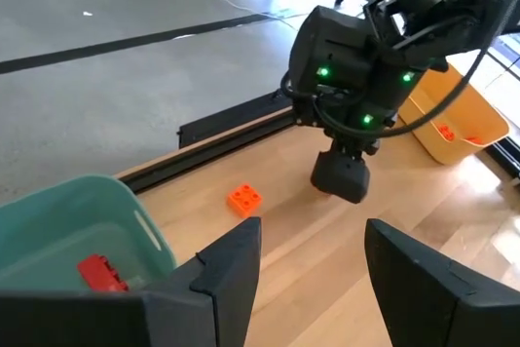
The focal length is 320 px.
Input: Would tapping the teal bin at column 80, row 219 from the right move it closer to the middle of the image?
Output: No
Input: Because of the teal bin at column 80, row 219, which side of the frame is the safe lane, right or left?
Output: Right
